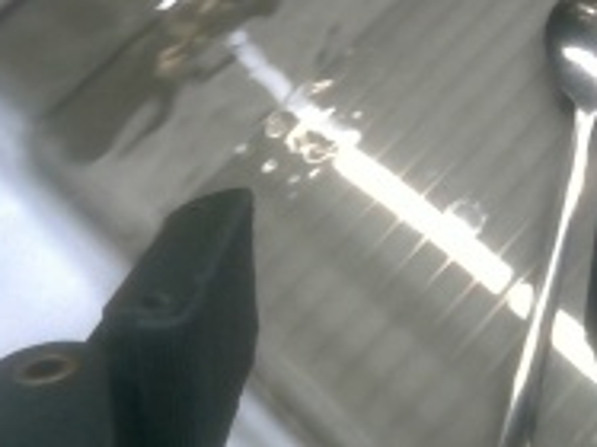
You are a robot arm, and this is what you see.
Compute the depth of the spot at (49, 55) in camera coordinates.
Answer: 26.8 cm
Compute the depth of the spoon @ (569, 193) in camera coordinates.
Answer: 21.4 cm
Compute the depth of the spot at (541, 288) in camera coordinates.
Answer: 20.7 cm
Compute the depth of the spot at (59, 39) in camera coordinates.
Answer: 26.9 cm
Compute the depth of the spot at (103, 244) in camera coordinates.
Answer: 24.0 cm
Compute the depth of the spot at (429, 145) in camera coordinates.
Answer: 22.8 cm
